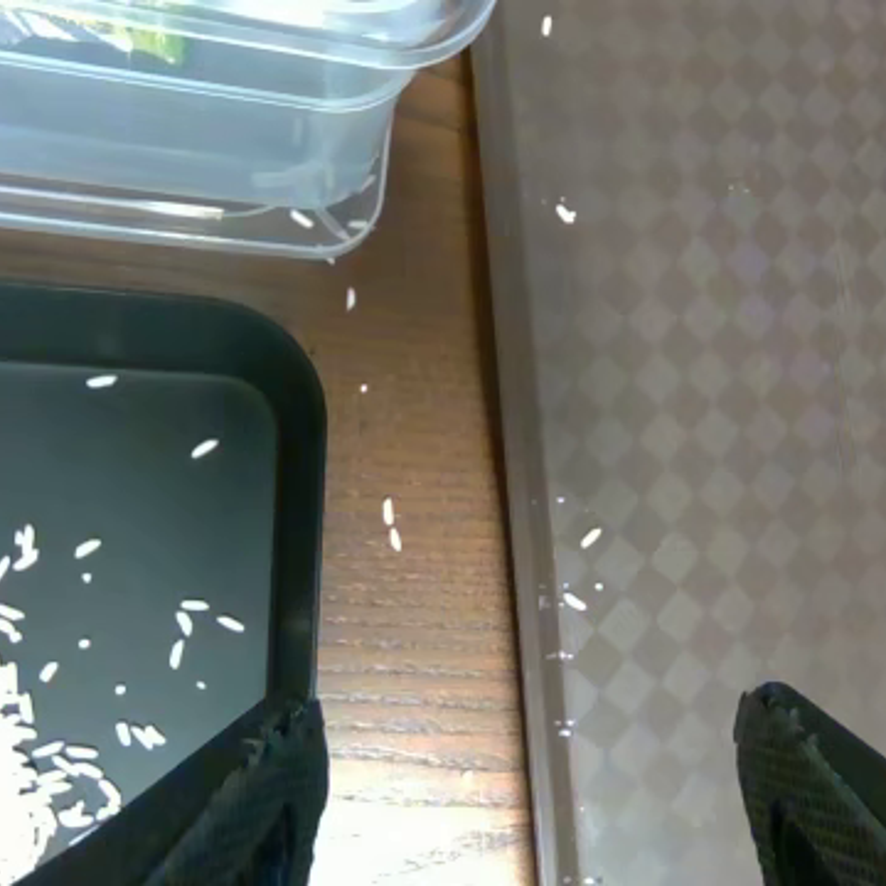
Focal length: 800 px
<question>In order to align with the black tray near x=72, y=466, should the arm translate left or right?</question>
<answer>Left, that's it.</answer>
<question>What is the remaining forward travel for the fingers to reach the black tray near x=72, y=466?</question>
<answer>3.9 in from the fingertips.</answer>
